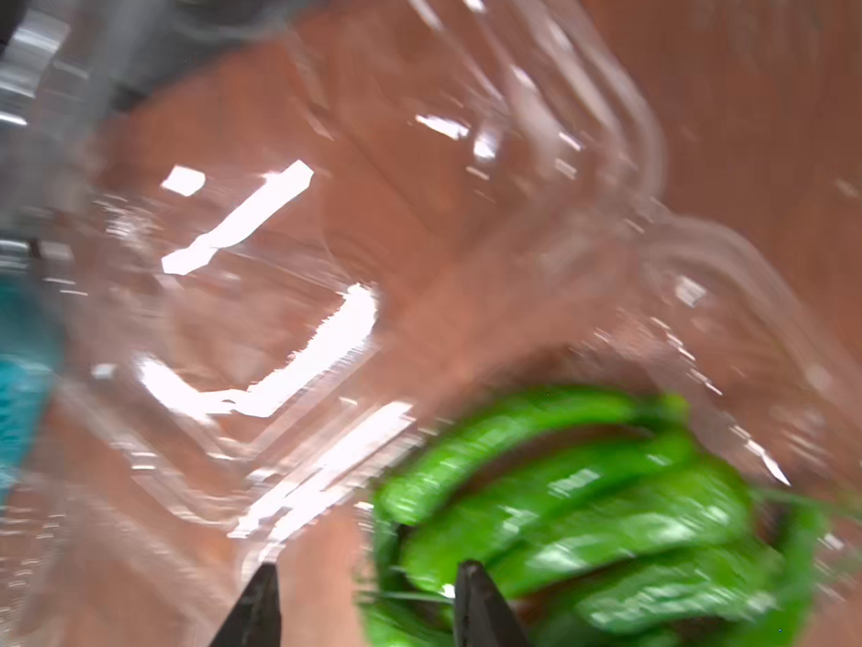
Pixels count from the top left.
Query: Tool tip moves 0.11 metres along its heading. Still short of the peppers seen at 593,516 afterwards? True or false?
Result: False.
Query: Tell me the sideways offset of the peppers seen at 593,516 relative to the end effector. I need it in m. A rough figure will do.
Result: 0.07 right
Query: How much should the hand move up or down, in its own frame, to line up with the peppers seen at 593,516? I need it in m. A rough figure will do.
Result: 0.03 down
